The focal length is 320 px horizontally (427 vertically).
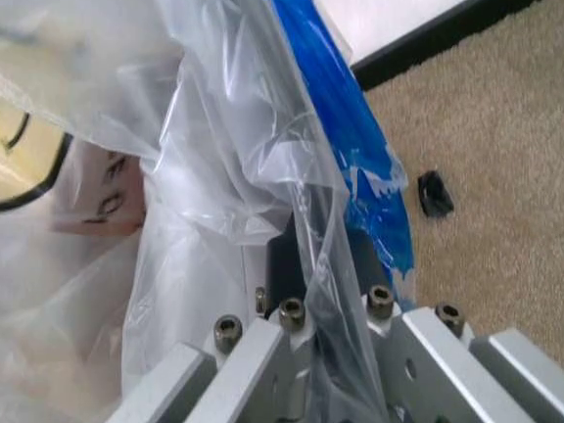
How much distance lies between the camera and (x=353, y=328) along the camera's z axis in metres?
0.091

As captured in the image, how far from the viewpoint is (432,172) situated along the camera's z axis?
0.439 metres

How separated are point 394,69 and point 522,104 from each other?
0.177 meters

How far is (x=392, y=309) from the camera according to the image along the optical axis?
92 mm

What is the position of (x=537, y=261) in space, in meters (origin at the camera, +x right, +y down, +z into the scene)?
(0.281, 0.042, 0.350)

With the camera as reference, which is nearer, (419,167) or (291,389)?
(291,389)

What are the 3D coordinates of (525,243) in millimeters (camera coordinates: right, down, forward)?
(277, 27, 362)

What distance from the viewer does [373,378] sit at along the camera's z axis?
8.9 cm

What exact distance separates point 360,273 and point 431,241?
0.359m

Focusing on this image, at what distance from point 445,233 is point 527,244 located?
8.5 cm

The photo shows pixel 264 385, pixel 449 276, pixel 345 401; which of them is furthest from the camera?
pixel 449 276

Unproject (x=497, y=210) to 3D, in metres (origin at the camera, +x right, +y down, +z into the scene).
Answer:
(0.263, -0.001, 0.389)

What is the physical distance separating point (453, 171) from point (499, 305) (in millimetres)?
144

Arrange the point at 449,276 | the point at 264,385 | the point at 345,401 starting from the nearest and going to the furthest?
the point at 264,385
the point at 345,401
the point at 449,276

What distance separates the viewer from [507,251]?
0.368 m

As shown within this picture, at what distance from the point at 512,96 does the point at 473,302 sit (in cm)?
21.9

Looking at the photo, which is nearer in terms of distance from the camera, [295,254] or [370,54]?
[295,254]

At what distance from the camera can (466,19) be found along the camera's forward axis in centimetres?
46.2

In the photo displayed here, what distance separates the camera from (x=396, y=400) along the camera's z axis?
0.086 metres

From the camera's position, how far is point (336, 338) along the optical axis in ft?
0.306

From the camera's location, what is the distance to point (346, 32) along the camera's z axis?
0.473 metres

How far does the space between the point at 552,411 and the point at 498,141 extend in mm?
435

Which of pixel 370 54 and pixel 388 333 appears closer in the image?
pixel 388 333
